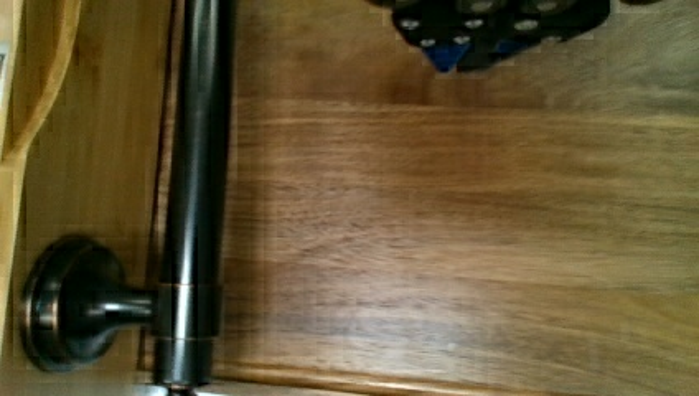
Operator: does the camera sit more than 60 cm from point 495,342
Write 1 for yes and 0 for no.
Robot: 0
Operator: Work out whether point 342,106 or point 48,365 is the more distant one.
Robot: Point 342,106 is farther.
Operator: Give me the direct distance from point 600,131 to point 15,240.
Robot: Looks like 25.4 cm.
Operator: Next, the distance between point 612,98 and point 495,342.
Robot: Close to 13.4 cm.
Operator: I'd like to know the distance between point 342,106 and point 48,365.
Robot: Best guess: 17.2 cm.
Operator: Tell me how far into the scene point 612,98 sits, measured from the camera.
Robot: The camera is 25.5 cm from point 612,98.
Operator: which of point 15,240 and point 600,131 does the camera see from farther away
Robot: Point 600,131.
